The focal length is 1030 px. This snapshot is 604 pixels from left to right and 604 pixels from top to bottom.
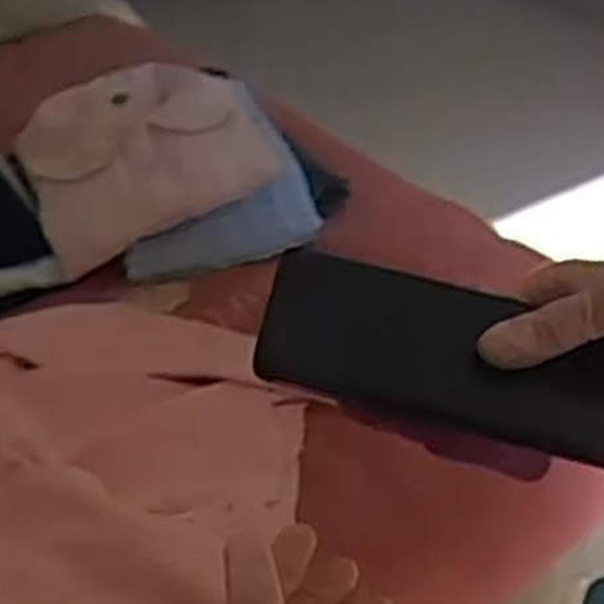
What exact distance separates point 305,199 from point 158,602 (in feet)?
1.629

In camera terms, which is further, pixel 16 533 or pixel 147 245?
pixel 147 245

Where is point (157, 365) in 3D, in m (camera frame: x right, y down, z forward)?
(-0.124, 0.055, 0.880)

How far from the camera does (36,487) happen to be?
75.9cm

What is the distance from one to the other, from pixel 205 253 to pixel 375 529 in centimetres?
34.5

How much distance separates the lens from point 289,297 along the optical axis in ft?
1.485

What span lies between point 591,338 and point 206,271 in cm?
60.7

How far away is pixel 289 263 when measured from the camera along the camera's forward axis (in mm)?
463

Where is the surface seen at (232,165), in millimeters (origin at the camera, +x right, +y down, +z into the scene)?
(-71, -140, 1059)

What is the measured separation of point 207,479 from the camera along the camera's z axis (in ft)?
2.595

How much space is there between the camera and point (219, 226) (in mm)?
1002

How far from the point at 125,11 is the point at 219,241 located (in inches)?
29.86

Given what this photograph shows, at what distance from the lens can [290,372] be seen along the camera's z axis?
431 millimetres

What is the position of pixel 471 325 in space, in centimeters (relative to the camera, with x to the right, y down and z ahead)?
(7.4, 1.0, 46.1)

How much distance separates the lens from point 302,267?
46.3cm

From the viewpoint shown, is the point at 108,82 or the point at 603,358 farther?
the point at 108,82

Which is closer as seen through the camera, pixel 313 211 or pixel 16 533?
pixel 16 533

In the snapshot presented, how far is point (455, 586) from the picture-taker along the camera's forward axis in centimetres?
79.8

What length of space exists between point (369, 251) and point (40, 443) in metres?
0.387

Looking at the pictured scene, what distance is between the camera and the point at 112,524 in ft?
2.397

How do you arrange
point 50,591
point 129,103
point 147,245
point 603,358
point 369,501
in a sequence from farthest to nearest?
point 129,103, point 147,245, point 369,501, point 50,591, point 603,358

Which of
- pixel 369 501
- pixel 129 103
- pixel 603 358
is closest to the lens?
pixel 603 358

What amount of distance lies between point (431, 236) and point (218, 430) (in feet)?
1.096
